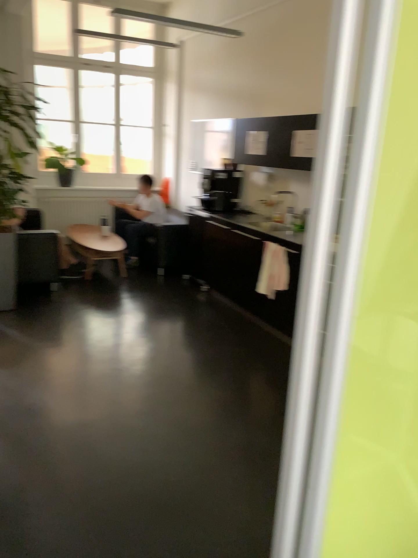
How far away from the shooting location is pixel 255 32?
15.3 ft

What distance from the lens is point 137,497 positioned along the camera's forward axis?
2148mm

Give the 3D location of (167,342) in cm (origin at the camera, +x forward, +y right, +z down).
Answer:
(386, -34, 58)

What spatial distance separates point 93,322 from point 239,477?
227cm

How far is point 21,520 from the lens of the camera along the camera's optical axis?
6.50 feet

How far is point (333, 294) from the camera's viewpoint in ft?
3.59

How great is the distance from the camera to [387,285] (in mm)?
1125

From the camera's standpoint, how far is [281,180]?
4.47 metres

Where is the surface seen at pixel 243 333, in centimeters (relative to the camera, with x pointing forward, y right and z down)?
(412, 32, 54)

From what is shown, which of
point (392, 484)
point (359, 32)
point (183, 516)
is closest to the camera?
point (359, 32)

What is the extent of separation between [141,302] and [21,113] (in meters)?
2.06

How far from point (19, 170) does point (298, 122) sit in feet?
8.18

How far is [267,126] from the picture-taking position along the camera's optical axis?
4.38 meters

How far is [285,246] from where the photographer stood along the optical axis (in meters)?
3.96

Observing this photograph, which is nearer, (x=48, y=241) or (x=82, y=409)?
(x=82, y=409)

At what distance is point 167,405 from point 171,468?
60cm

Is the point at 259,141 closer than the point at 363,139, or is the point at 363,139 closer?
the point at 363,139

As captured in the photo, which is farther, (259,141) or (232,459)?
(259,141)

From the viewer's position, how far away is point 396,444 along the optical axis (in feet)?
4.44

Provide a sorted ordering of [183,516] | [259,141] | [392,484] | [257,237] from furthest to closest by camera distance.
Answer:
1. [259,141]
2. [257,237]
3. [183,516]
4. [392,484]

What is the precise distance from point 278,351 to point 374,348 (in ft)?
8.42

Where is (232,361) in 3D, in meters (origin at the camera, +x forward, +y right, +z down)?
(3.56, 0.19, 0.68)

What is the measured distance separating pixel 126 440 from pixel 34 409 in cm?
64
